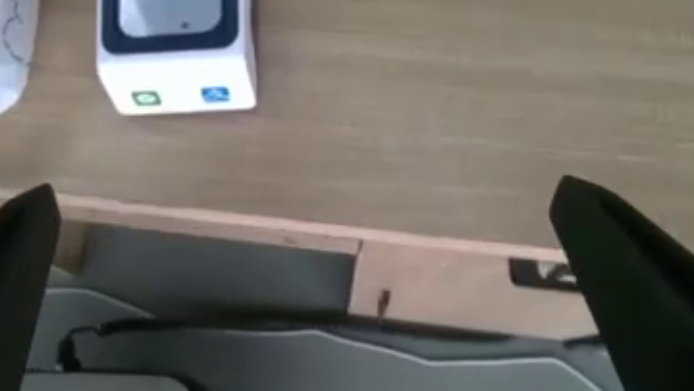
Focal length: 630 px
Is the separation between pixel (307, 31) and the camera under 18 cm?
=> No.
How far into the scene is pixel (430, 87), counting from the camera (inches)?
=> Its depth is about 16.5 in.
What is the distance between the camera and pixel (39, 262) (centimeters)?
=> Somewhere near 10.8 cm.
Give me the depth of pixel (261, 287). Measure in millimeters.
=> 1054 mm from the camera.
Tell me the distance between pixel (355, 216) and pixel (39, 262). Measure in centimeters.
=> About 28.9 cm.
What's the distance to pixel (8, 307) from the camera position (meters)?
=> Its depth is about 0.093 m.
